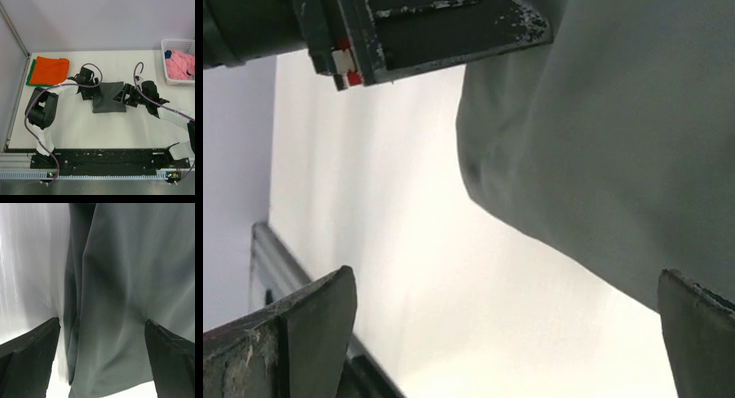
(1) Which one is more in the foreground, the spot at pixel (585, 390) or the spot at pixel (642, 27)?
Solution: spot at pixel (642, 27)
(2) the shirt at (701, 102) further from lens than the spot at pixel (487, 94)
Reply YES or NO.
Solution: NO.
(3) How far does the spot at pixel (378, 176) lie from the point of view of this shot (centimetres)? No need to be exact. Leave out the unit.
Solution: 44
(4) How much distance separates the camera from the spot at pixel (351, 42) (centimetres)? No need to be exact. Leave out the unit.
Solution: 20
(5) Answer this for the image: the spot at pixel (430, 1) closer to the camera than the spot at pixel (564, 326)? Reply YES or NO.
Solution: YES.
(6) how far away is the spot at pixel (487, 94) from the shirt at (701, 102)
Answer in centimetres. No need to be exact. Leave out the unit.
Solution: 13
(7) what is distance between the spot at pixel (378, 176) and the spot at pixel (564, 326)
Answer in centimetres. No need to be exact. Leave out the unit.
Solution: 23
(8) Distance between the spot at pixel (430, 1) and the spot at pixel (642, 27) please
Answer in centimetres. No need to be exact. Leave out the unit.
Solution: 9
